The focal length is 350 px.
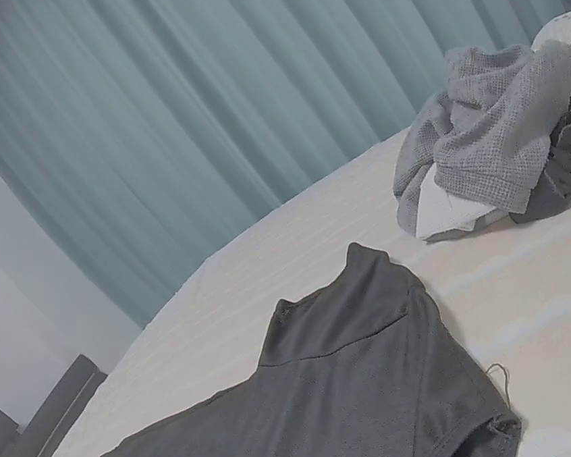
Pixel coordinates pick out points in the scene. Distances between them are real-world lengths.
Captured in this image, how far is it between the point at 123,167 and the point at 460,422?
2207 mm

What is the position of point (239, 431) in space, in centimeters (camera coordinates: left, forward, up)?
(4.6, 26.1, -15.9)

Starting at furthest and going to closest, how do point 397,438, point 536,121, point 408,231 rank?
point 408,231 → point 536,121 → point 397,438

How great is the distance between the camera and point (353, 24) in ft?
4.518

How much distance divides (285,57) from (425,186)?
1.384 meters

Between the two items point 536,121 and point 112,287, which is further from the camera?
point 112,287

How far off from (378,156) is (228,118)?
0.970m

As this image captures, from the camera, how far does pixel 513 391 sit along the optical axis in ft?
0.422

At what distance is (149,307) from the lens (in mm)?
2558

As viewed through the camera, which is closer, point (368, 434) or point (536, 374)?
point (536, 374)

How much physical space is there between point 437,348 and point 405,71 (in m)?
1.450

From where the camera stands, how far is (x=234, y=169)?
1.829 m

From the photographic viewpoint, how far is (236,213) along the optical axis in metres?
1.931

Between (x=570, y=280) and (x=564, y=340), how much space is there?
0.049 meters

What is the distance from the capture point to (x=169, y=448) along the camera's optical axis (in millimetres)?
335

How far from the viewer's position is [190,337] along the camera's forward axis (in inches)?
26.99

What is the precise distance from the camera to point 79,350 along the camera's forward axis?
2.309 meters

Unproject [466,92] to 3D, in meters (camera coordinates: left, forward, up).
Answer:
(-0.147, 0.282, 0.128)

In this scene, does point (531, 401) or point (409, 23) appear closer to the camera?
point (531, 401)

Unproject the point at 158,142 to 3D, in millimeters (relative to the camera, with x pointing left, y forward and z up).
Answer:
(658, 1904, 457)

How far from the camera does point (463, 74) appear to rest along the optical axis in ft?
0.983

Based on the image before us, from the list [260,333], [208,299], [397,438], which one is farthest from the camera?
[208,299]

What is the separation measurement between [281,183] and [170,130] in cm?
63.7
